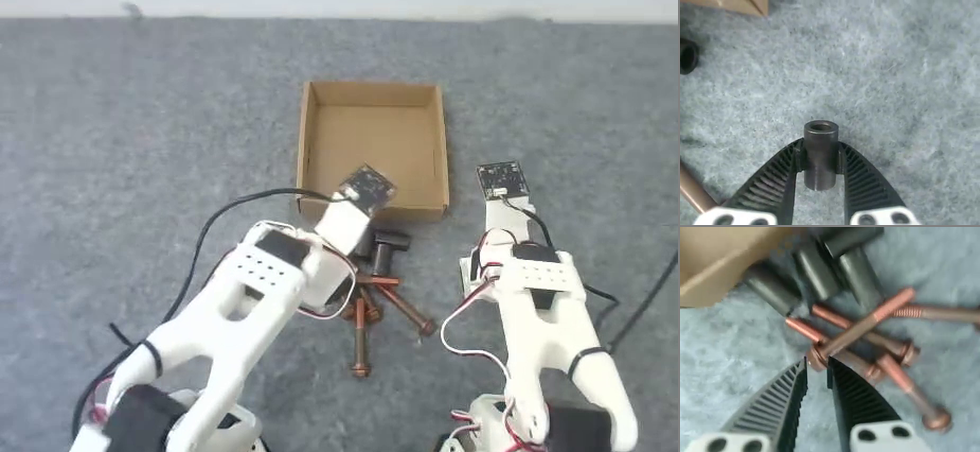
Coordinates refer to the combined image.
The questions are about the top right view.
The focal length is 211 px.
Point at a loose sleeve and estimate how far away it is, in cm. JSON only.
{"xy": [687, 55], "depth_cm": 11.4}
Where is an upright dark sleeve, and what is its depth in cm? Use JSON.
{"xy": [821, 131], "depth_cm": 11.0}
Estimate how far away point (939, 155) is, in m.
0.135
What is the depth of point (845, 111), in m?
0.129
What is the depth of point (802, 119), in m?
0.129
